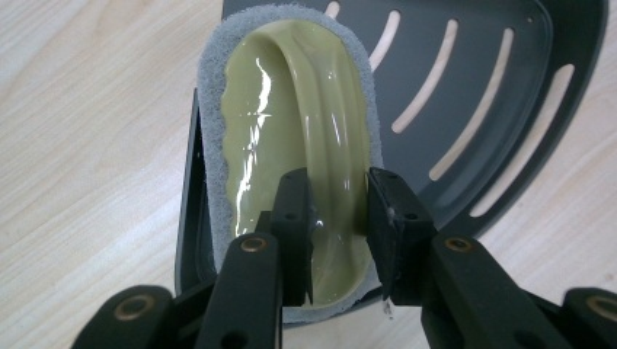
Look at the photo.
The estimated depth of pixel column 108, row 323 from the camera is 5.3 cm.
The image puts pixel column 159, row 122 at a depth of 19.8 cm.
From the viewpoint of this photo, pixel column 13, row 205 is 19.0 cm away.
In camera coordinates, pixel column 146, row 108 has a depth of 19.7 cm.
